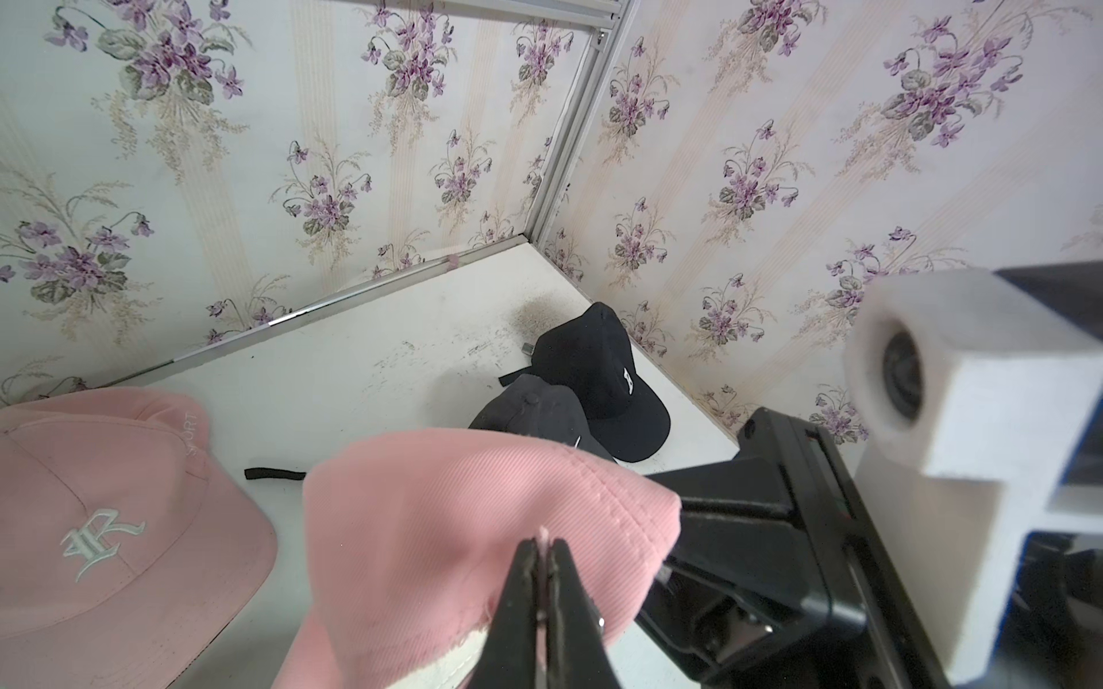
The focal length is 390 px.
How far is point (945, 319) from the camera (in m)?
0.070
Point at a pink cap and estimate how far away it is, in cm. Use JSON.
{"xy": [139, 546], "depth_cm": 30.7}
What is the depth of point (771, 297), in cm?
63.7
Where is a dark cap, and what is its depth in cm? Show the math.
Pixel: (583, 352)
Endpoints: (543, 333), (661, 445)
Apparent span = √((661 − 543)² + (445 − 333)²) = 163 px
Actual span ≈ 24.9 cm
Depth = focal length × actual span ÷ apparent span = 390 × 24.9 ÷ 163 = 59.6 cm
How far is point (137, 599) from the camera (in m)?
0.298
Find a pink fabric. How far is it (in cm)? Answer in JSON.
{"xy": [423, 506], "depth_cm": 11.4}
